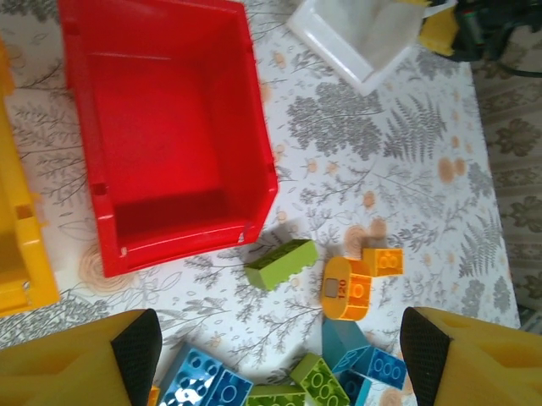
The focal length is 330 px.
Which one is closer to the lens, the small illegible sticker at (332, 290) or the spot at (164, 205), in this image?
The spot at (164, 205).
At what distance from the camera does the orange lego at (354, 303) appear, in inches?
12.8in.
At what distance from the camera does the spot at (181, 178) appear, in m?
0.280m.
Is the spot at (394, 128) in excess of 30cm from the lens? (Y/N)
Y.
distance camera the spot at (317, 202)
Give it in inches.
14.1in.
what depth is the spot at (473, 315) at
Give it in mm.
503mm.
